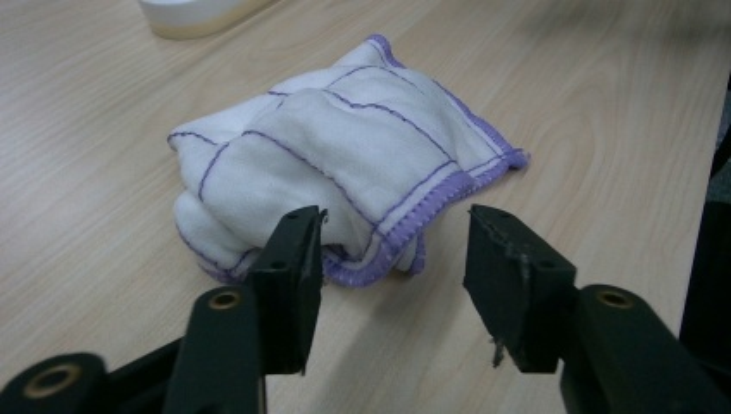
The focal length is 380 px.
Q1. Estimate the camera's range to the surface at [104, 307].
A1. around 0.144 m

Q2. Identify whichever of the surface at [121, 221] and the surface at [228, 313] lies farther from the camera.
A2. the surface at [121, 221]

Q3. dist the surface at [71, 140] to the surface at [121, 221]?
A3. around 0.074 m

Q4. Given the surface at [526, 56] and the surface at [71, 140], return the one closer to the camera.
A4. the surface at [71, 140]

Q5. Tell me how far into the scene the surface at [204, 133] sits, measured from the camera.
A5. around 0.162 m

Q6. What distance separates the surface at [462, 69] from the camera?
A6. around 0.233 m

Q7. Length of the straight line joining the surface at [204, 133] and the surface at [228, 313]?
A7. around 0.119 m

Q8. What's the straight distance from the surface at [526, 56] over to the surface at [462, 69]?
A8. around 0.046 m

